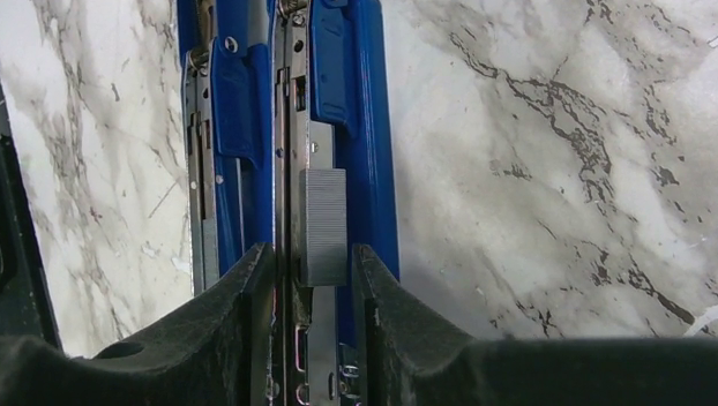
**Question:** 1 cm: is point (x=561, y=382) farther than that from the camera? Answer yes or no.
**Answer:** yes

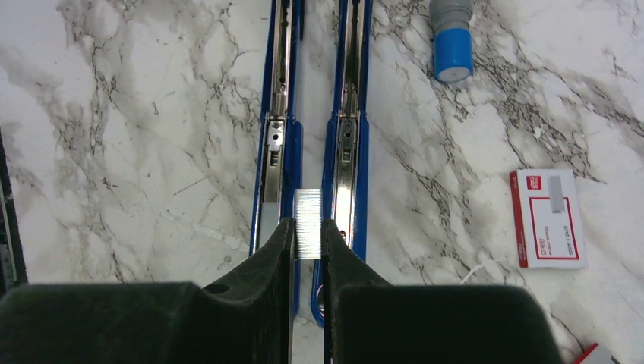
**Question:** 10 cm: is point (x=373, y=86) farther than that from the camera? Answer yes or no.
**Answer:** yes

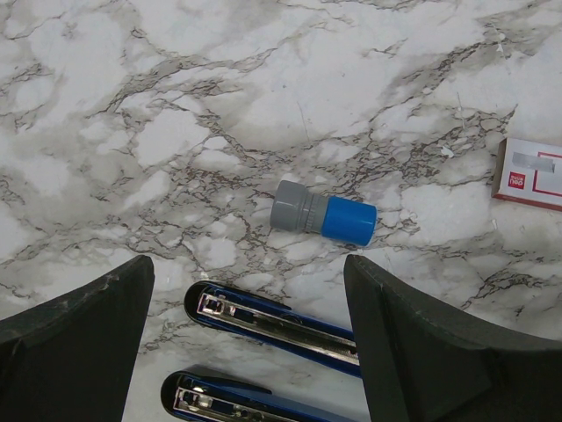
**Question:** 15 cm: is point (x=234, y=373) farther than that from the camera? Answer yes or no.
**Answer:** yes

